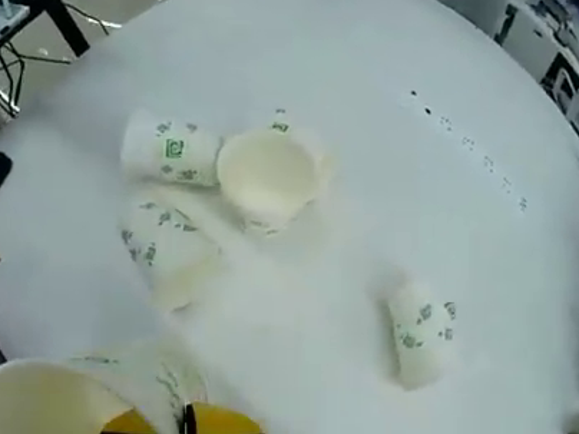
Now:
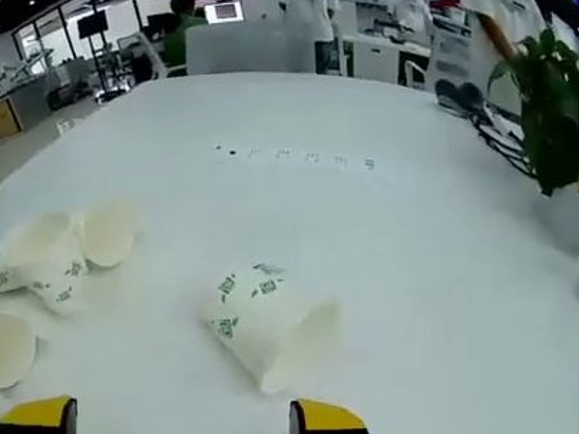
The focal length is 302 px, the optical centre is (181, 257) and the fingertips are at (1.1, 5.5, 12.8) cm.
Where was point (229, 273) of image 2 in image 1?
[428, 300]
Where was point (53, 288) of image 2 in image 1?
[267, 228]
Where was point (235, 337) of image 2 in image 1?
[411, 351]
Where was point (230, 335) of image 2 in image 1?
[407, 347]
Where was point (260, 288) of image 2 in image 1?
[444, 331]
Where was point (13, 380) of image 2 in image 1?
[189, 300]
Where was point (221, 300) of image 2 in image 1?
[416, 320]
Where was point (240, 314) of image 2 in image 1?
[424, 340]
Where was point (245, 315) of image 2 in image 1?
[427, 343]
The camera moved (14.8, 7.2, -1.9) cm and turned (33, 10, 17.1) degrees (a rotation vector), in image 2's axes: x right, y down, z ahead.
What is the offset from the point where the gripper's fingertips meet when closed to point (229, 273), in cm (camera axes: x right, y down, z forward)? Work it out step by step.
Match in image 1: (428, 300)
Lens distortion: too large to triangulate
Depth ≈ 18.9 cm
Right of the camera = (x - centre x) · depth / focal length = (229 - 181) · 18.9 / 302 = 3.0 cm
Down from the camera = (y - centre y) · depth / focal length = (273 - 257) · 18.9 / 302 = 1.0 cm
From the fingertips = (right, down, depth) - fingertips = (3.0, 1.0, 18.9) - (1.1, 5.5, 12.8) = (1.9, -4.5, 6.1) cm
Would the fingertips close on that exact spot? no
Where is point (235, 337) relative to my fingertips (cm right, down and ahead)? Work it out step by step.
Match in image 1: (411, 351)
Lens distortion: too large to triangulate
Depth ≈ 17.3 cm
Right of the camera ≈ 3.2 cm
Down from the camera ≈ 4.7 cm
From the fingertips = (right, down, depth) - fingertips = (3.2, 4.7, 17.3) - (1.1, 5.5, 12.8) = (2.1, -0.8, 4.5) cm
Would the fingertips close on that exact spot? no
